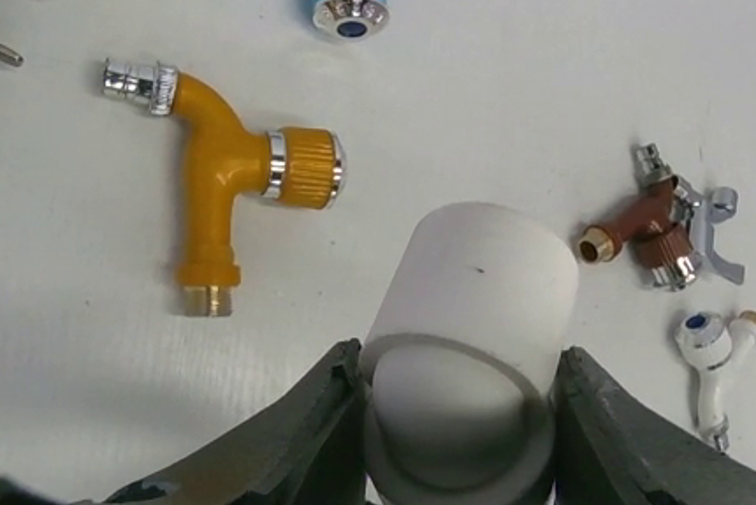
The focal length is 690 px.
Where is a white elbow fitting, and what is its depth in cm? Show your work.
Pixel: (459, 358)
Opposite edges: (366, 375), (547, 395)
Span in pixels = sqrt((547 - 366)**2 + (395 - 375)**2) = 182 px
True span ~ 3.2 cm
Depth = focal length * true span / span in pixels = 690 * 3.2 / 182 = 12.1 cm
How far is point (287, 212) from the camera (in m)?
0.343
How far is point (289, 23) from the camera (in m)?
0.348
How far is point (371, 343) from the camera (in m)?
0.118
